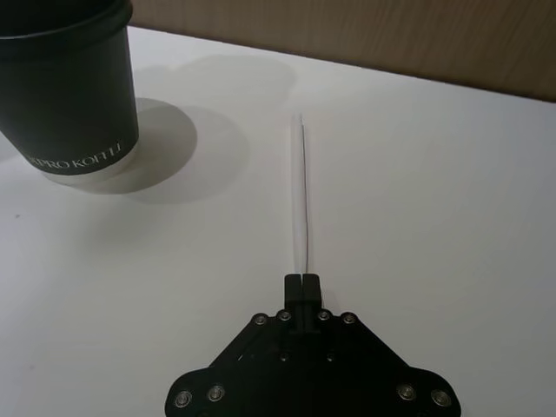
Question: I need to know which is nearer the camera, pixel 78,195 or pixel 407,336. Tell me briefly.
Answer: Closer: pixel 407,336

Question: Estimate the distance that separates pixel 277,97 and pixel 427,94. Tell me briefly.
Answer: Around 13.5 centimetres, point to point.

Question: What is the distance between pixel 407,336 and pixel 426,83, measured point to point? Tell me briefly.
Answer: Estimated: 23.5 centimetres.

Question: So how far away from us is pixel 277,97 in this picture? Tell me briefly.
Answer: Somewhere near 27.7 centimetres.

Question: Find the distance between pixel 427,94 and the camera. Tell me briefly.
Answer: Somewhere near 29.9 centimetres.

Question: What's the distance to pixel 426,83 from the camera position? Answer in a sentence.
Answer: Pixel 426,83 sits about 30.8 centimetres away.

